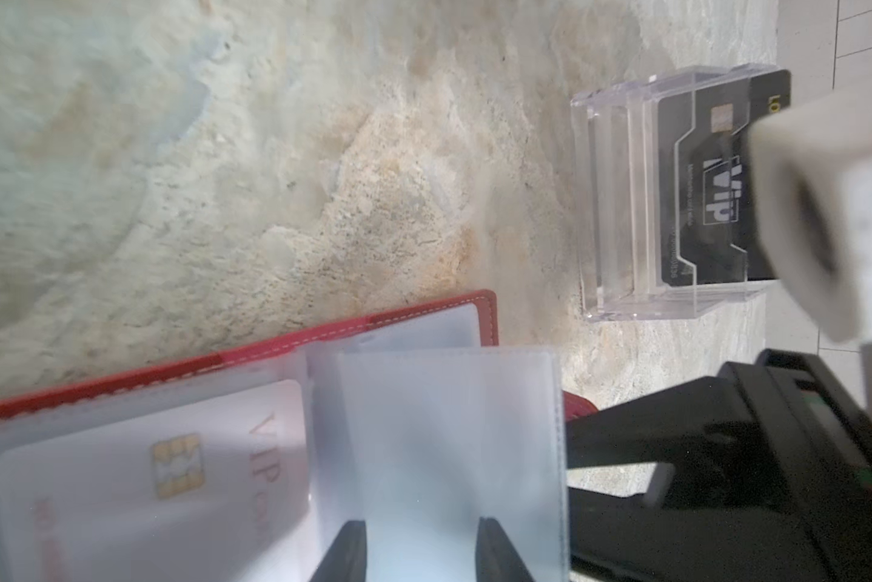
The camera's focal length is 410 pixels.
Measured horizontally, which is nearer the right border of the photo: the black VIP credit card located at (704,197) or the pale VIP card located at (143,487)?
the black VIP credit card
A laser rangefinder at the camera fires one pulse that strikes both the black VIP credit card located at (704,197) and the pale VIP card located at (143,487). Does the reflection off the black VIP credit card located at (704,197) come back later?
yes
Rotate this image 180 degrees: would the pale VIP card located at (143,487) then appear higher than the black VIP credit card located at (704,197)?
yes
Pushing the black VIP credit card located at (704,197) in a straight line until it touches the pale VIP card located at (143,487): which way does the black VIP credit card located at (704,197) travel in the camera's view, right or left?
left
